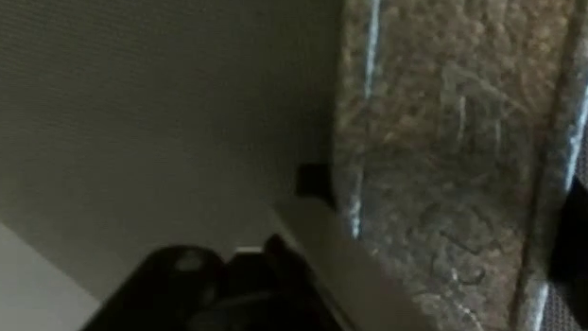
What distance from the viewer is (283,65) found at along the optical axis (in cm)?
17.4

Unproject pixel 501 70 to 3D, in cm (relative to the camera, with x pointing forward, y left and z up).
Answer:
(13.4, -4.1, 1.9)

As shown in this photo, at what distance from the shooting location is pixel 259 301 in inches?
4.58

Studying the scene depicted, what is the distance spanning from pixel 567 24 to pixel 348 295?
70 mm

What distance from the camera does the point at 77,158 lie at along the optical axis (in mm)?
190

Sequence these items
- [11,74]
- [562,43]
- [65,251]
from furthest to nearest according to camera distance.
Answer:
[65,251]
[11,74]
[562,43]

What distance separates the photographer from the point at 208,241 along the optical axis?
0.201m

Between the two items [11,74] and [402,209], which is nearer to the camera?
[402,209]

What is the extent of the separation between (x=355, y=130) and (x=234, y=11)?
4.9 cm

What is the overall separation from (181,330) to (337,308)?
0.022 meters

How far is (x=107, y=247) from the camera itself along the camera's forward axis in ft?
0.671

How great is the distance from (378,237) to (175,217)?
0.233ft

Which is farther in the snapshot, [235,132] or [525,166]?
[235,132]

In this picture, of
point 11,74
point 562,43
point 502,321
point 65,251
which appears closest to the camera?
point 562,43

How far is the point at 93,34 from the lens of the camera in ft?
0.564

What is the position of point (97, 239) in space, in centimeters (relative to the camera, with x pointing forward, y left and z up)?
(20.3, 5.6, -2.1)

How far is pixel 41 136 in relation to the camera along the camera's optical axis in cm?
18.7

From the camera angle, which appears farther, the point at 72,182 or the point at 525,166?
the point at 72,182

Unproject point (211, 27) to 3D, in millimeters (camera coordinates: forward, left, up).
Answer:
(170, 20, 34)

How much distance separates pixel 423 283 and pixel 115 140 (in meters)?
0.089

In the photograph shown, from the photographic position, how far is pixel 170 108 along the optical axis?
18.1cm

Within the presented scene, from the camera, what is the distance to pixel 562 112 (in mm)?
135

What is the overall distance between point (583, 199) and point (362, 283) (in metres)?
0.066
